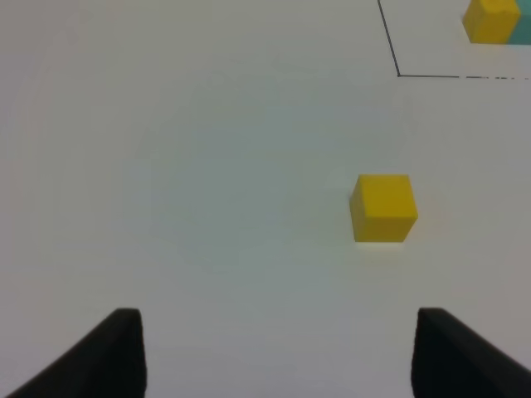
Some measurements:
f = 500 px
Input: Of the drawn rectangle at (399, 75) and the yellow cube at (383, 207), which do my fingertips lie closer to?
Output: the yellow cube
